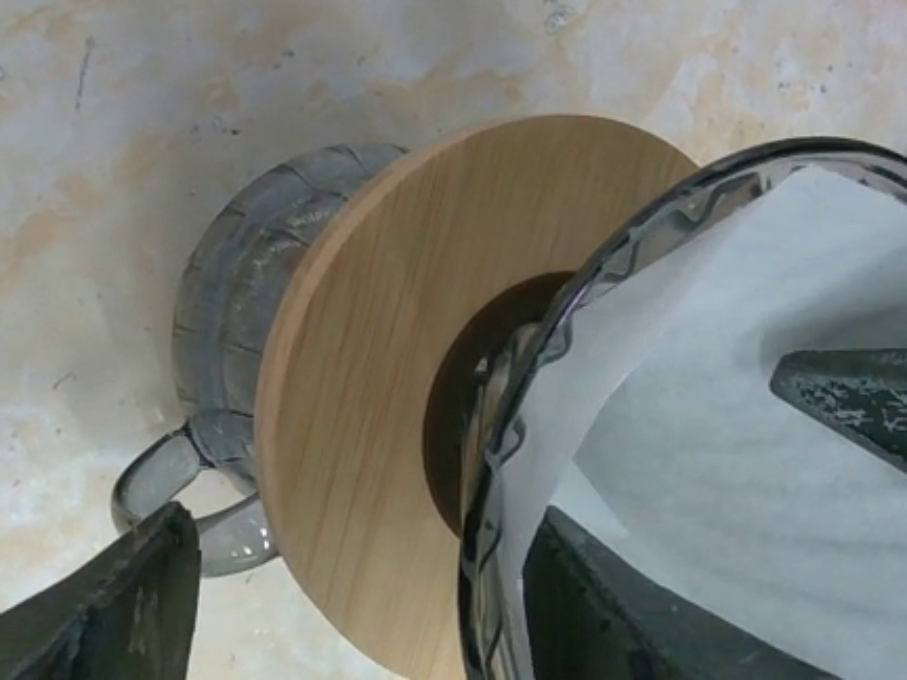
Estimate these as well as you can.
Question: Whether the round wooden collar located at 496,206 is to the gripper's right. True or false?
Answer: True

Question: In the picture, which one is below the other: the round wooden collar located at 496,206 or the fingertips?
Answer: The fingertips

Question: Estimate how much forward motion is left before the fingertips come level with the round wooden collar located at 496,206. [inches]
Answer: 2.1 inches

